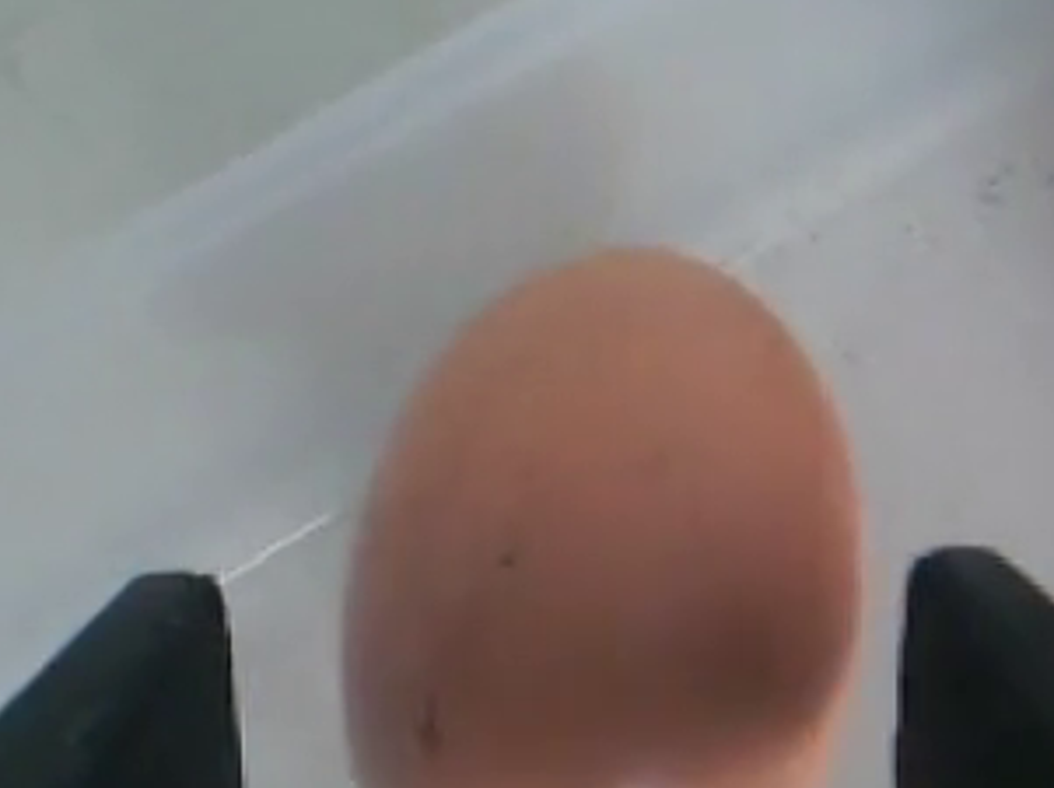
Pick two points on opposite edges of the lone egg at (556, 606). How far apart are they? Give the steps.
Real size ≈ 3.9 cm
Edges: (352, 577), (854, 649)
Size in pixels = √((854 - 352)² + (649 - 577)²) = 507 px
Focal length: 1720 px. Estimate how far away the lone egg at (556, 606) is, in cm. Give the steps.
Depth = focal length · real size / size in pixels = 1720 · 3.9 / 507 = 13.2 cm
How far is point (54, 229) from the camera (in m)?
0.199
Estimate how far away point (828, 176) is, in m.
0.188
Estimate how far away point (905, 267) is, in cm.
18.2
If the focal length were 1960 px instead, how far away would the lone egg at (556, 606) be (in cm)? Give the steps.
Depth = focal length · real size / size in pixels = 1960 · 3.9 / 507 = 15.1 cm
